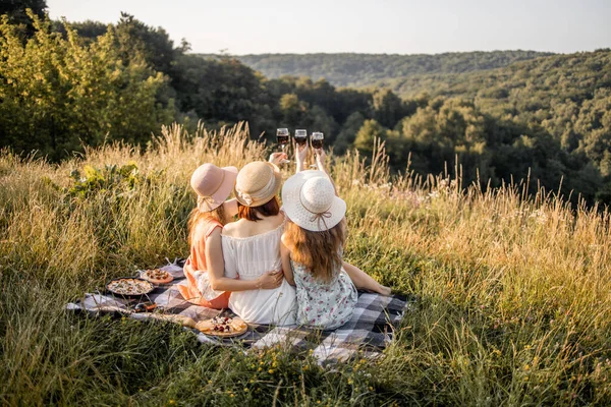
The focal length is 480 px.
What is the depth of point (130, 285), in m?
3.48
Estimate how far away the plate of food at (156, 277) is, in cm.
375.2
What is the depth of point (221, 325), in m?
2.95
